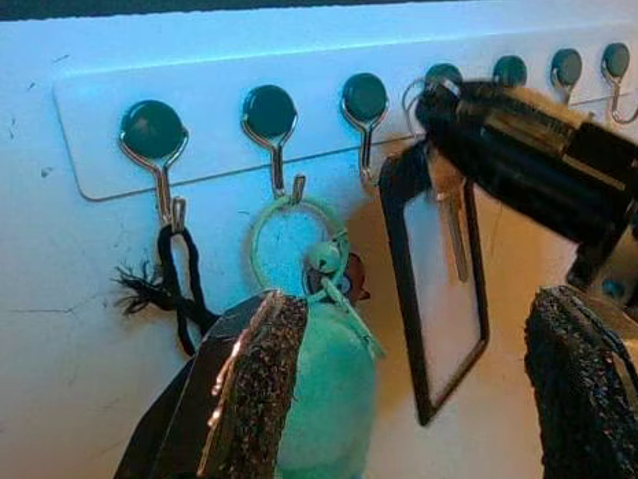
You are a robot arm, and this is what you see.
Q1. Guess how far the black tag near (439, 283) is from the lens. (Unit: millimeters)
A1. 219

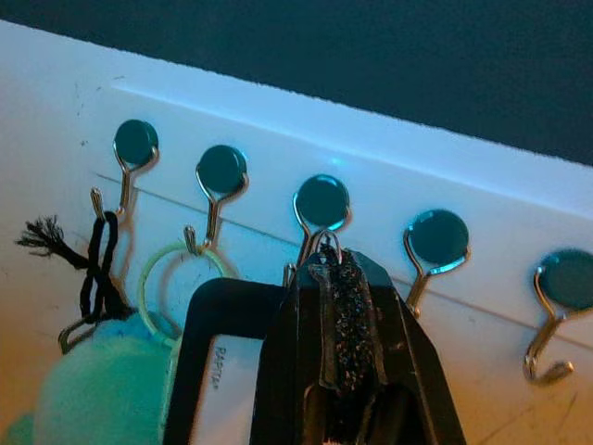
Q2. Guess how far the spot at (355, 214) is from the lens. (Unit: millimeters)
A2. 135

